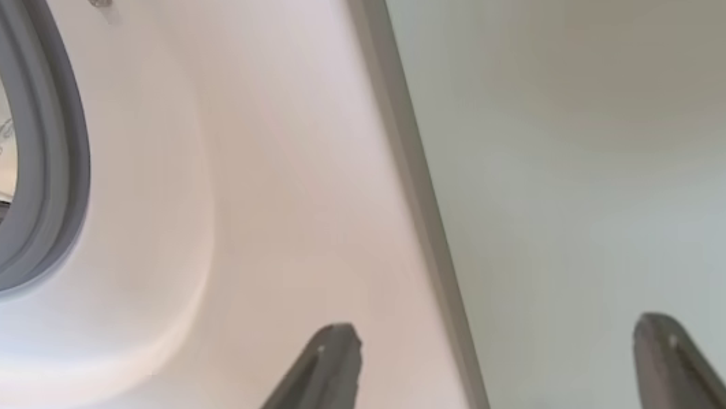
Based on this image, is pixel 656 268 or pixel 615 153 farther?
pixel 656 268

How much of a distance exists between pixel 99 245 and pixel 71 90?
90mm

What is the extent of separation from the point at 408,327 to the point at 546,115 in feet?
0.426

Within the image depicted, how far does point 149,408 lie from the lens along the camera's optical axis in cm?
42.3

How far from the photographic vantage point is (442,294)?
299mm

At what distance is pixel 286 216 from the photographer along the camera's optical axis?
0.959 ft

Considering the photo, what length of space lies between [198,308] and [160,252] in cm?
3.3

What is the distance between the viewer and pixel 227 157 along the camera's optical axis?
11.15 inches

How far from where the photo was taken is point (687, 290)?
25.5cm

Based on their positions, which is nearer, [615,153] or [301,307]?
[615,153]

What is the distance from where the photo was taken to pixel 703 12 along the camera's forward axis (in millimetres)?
192

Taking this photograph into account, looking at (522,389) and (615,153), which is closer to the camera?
(615,153)

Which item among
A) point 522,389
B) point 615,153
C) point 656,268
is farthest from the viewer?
point 522,389

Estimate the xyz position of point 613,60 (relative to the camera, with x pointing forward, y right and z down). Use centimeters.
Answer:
(21.0, 8.0, -4.7)

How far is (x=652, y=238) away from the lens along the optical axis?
0.804 ft

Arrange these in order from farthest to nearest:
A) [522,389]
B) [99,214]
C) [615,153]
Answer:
[99,214], [522,389], [615,153]

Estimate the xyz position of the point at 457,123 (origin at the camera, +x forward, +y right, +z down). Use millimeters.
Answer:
(242, 34, -29)

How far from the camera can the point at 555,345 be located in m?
0.295

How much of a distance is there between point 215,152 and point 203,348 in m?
0.131

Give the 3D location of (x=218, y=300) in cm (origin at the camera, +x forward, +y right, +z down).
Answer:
(34.1, -6.8, 4.7)

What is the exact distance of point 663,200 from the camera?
0.234 metres

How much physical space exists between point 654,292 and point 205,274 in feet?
0.674

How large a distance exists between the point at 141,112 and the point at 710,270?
24.2 centimetres
